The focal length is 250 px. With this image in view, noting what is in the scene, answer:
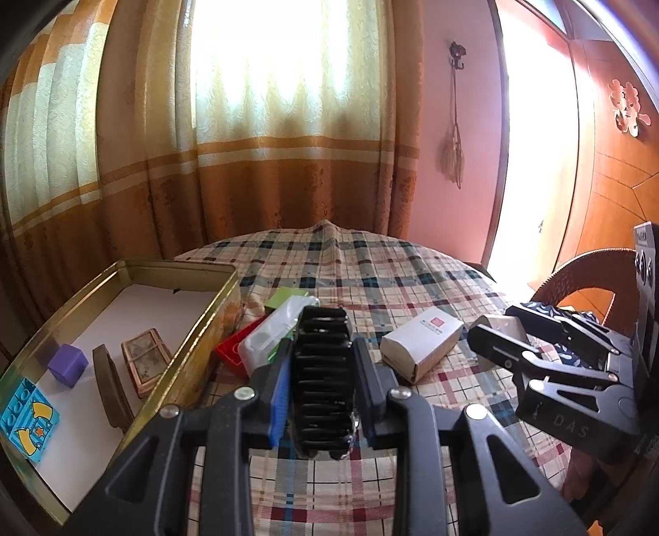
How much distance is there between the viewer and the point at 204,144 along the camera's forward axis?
1.792ft

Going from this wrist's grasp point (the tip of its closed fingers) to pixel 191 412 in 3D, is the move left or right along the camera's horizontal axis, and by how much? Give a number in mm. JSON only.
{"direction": "left", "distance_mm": 45}

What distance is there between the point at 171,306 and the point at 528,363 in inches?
12.86

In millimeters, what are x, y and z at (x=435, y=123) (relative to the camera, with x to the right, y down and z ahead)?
(392, -549, 686)

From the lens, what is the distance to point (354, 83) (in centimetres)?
55.2

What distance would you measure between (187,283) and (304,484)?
250 millimetres

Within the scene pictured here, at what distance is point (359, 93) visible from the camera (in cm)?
55.4

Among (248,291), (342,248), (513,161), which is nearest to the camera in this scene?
(248,291)

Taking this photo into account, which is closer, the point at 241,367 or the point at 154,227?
the point at 241,367

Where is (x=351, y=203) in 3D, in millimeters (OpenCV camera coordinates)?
(86, -232, 723)

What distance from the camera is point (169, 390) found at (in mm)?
128

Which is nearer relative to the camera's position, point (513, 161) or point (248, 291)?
point (248, 291)

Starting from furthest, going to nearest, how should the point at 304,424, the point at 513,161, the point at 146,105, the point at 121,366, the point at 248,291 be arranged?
the point at 513,161, the point at 146,105, the point at 248,291, the point at 121,366, the point at 304,424

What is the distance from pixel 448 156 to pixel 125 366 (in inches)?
39.37

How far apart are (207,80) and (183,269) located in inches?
22.73

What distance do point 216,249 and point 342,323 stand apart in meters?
0.352

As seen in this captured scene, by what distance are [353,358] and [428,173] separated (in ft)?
2.838

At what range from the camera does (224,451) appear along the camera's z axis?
0.050 m

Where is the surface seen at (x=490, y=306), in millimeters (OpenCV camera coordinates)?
(210, 30, 264)

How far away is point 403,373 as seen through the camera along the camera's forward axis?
19.4 centimetres

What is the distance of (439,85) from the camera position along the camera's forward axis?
0.608 meters

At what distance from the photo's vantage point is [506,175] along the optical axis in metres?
0.798

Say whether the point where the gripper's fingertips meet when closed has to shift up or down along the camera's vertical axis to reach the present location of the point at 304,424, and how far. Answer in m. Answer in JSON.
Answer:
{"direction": "down", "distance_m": 0.029}

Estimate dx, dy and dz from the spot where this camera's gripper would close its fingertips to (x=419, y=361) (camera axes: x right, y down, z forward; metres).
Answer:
(0.077, 0.027, 0.051)

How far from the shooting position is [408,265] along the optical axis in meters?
0.361

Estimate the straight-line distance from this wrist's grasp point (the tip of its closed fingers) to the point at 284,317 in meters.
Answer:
0.066

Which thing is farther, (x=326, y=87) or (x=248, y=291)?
(x=326, y=87)
